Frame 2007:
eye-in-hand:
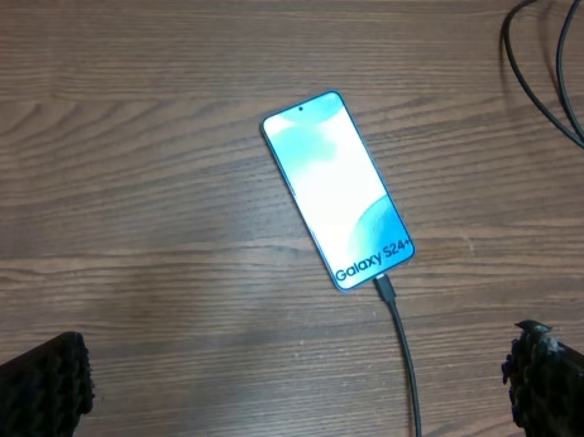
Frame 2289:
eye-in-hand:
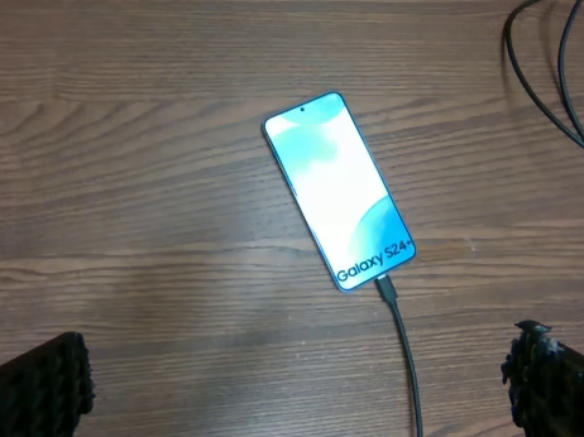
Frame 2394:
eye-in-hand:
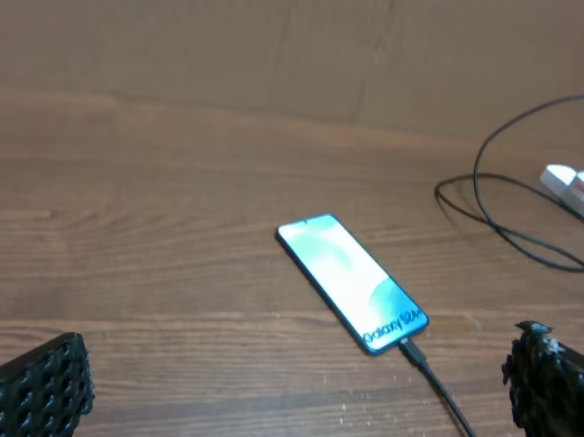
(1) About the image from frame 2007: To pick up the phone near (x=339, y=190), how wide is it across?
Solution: 75 mm
